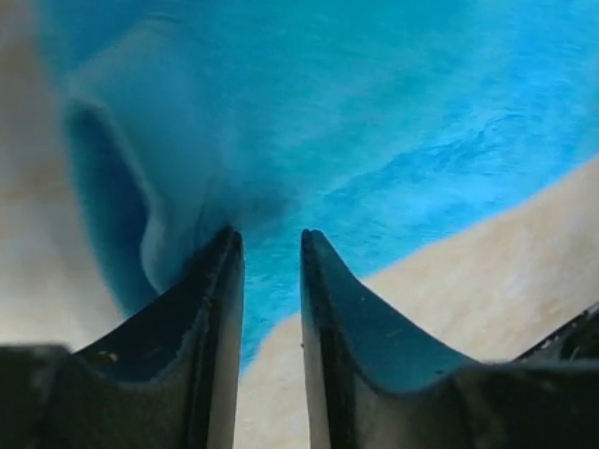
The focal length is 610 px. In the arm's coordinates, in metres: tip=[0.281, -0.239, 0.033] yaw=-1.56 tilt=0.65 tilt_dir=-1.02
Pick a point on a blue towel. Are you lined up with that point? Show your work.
Blue towel: at (349, 80)
Where the gripper would land if it went straight down: (258, 234)
Error right in the picture ≈ 0.023 m
Error up in the picture ≈ 0.038 m
Picture right, in the arm's axes = (cos(yaw), sin(yaw)) = (cos(-1.56), sin(-1.56)) = (0.011, -1.000)
Picture up, in the arm's axes = (-sin(yaw), cos(yaw)) = (1.000, 0.011)
Move = error right · picture right + error up · picture up = 0.023 · (0.011, -1.000) + 0.038 · (1.000, 0.011) = (0.038, -0.023) m
Target = tip + move = (0.281, -0.239) + (0.038, -0.023) = (0.319, -0.262) m
Distance to move = √(0.038² + (-0.023)²) = 0.044 m
Lined up (within 0.02 m)? 0.044 ≥ 0.02, so no
